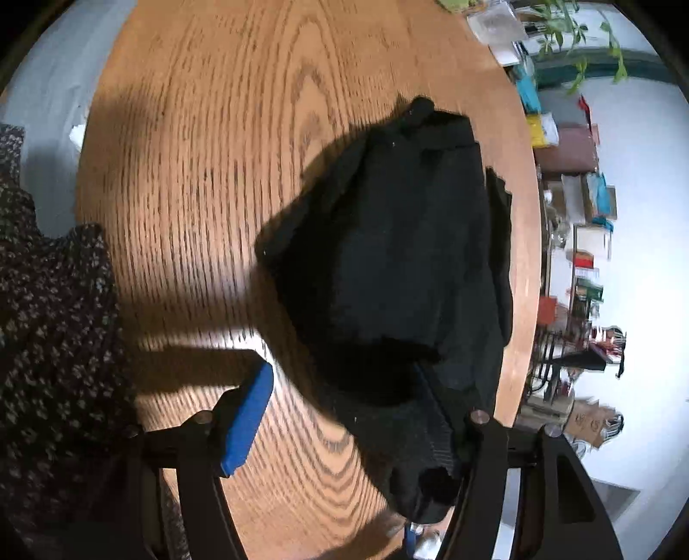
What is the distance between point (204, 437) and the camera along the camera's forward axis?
0.210ft

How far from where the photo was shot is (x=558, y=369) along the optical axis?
1.628 meters

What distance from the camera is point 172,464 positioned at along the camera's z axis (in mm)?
57

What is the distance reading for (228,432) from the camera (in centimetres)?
6.8

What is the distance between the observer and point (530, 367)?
1837 mm

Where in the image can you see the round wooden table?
(207, 142)

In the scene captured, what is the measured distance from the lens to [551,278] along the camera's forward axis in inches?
68.96

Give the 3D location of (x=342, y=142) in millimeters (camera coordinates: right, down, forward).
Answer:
(1, -84, 130)

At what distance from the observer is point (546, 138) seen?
52.01 inches

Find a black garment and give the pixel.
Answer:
(400, 267)

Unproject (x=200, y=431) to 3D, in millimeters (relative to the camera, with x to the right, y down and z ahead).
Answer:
(-43, 41, 66)

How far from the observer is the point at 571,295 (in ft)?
5.313
